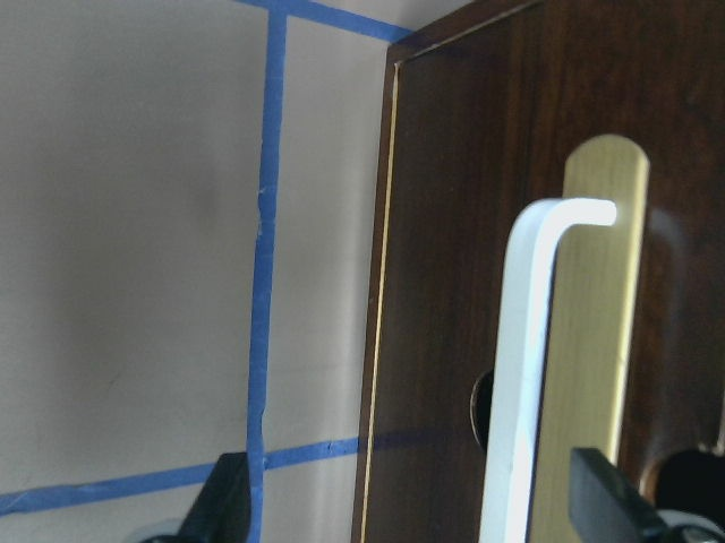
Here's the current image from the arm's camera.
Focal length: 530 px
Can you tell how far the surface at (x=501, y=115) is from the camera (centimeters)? About 22 centimeters.
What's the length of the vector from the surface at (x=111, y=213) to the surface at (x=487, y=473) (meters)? About 0.19 meters.
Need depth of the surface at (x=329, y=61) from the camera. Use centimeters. About 28 centimeters.
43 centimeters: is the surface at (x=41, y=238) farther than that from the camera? No.
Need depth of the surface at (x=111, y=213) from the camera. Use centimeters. About 24 centimeters.
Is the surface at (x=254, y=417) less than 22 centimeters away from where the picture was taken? No.
